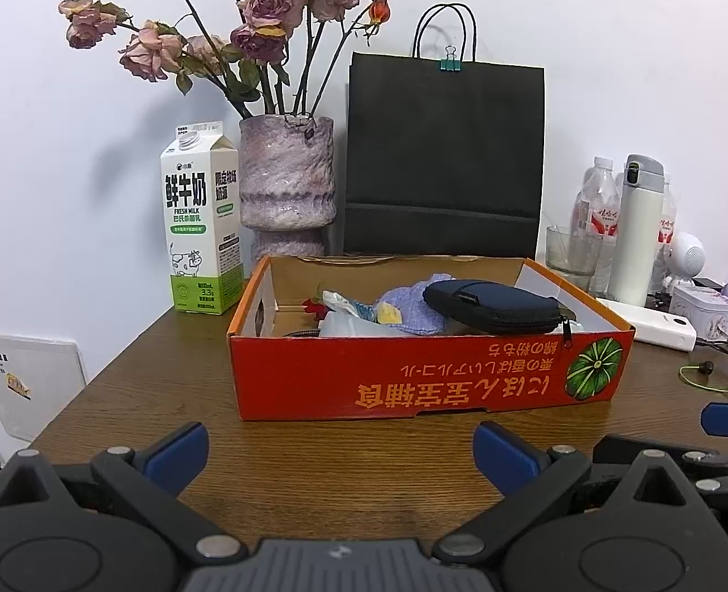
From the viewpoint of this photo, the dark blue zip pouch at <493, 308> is 28.4 cm away.
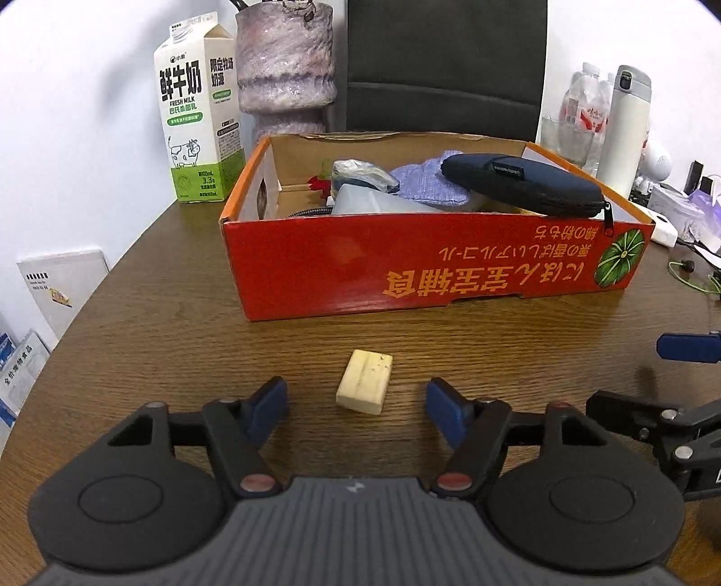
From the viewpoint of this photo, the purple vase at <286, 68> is 31.5 cm away.
